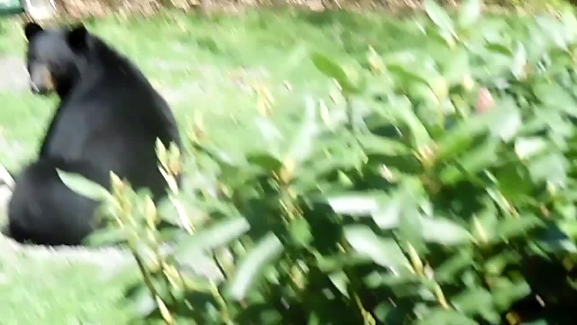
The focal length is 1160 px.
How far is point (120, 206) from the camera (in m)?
2.991
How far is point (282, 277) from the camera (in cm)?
292.8
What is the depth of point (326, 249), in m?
2.863
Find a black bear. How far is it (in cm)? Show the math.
Location: (88, 130)
Edge pixels: (63, 243), (105, 43)
Apparent size = √((105 − 63)² + (243 − 43)²) = 204 px
Real size ≈ 85.0 cm
Depth = focal length × real size / apparent size = 1160 × 85.0 / 204 = 483.3 cm
